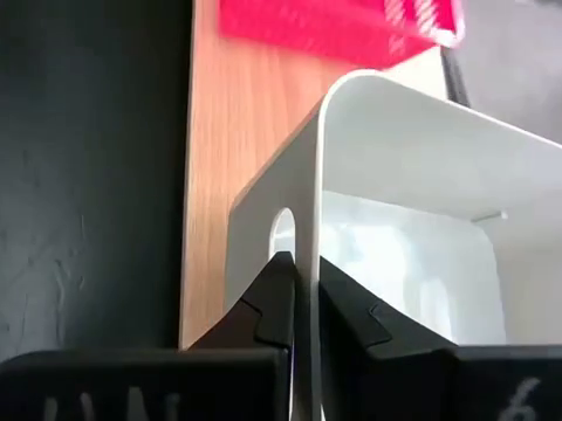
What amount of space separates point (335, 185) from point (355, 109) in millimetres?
58

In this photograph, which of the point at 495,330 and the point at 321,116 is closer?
the point at 321,116

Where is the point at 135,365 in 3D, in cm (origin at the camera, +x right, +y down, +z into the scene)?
(-1.3, 1.4, 3.4)

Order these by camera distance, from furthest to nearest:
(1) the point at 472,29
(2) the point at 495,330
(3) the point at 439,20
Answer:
(1) the point at 472,29 → (3) the point at 439,20 → (2) the point at 495,330

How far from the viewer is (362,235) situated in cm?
20.0

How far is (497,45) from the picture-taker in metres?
1.779

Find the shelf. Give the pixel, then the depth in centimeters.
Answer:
[213,176], 22.3 centimeters

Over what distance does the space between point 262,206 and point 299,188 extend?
0.035m

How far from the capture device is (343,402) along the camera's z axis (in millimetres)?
70

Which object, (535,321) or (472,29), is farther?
(472,29)

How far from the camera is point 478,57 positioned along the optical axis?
66.84 inches

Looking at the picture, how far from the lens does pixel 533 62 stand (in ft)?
6.091

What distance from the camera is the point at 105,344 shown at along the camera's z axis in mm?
215

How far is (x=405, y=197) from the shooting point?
0.681 ft

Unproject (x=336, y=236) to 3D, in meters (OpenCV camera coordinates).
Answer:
(0.028, 0.013, 0.193)

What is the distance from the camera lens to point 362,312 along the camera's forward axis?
7.1cm

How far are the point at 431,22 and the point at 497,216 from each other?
0.145 m

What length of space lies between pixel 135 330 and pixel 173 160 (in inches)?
4.37
